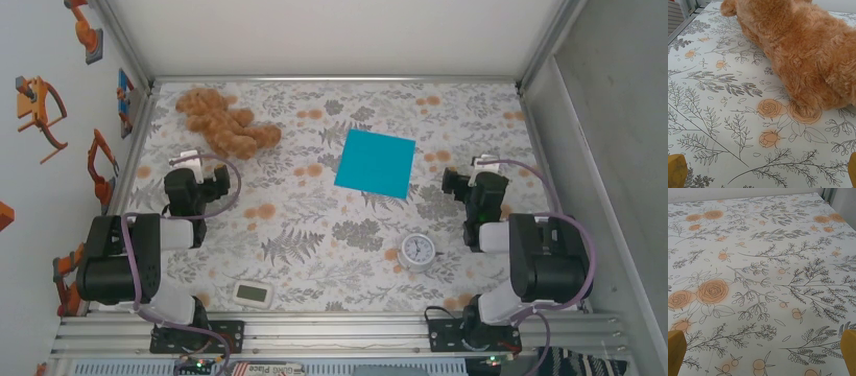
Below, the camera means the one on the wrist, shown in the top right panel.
Is it a move to the right to line the TCP up with the teddy bear located at <821, 60>? (yes/no)
=> yes
Suppose you drive the end effector forward by 10 centimetres. Would you still come up short of the teddy bear located at <821, 60>? (yes/no)
=> no
which way in the cam pic up or down so the jaws face the teddy bear located at <821, 60>
Tell me briefly.
=> Looks like up.
